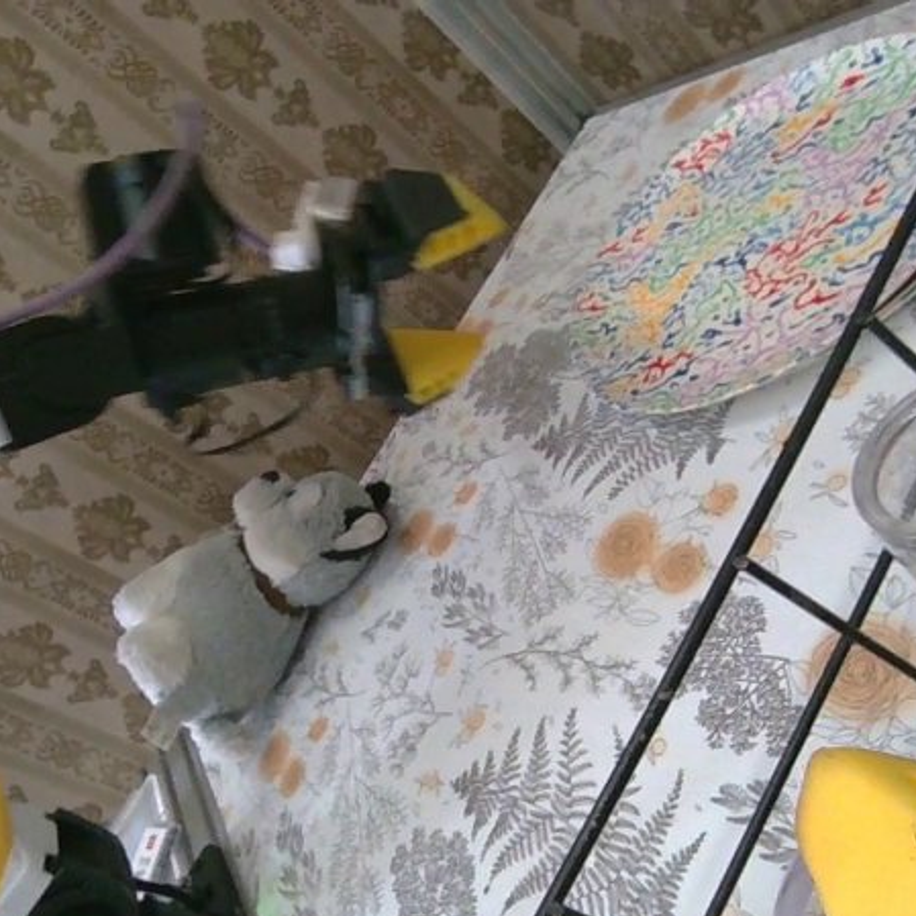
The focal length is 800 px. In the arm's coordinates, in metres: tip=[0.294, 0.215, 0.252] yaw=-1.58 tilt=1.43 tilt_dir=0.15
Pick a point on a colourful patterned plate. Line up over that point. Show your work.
Colourful patterned plate: at (729, 276)
Going straight down, the gripper lands: right of the image
Error right in the image ≈ 0.061 m (measured parallel to the ground, though from here the point appears left of the landing spot)
Error up in the image ≈ 0.382 m
Image right, in the arm's axes = (cos(yaw), sin(yaw)) = (cos(-1.58), sin(-1.58)) = (-0.009, -1.000)
Image up, in the arm's axes = (-sin(yaw), cos(yaw)) = (1.000, -0.009)
Move = error right · image right + error up · image up = 0.061 · (-0.009, -1.000) + 0.382 · (1.000, -0.009) = (0.381, -0.064) m
Target = tip + move = (0.294, 0.215) + (0.381, -0.064) = (0.675, 0.151) m
Distance to move = √(0.381² + (-0.064)²) = 0.386 m
Already lined up (within 0.02 m)? 0.386 ≥ 0.02, so no
